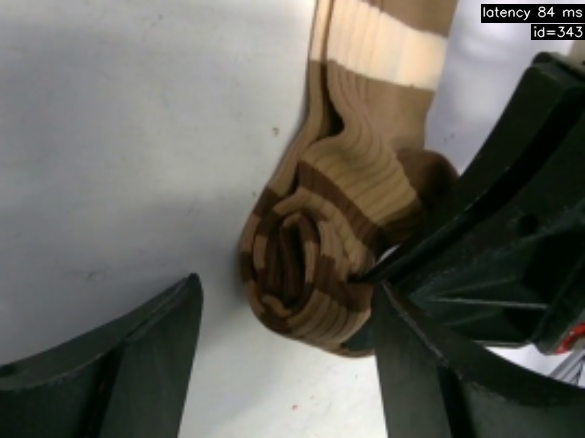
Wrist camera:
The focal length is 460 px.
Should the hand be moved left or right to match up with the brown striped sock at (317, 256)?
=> Right.
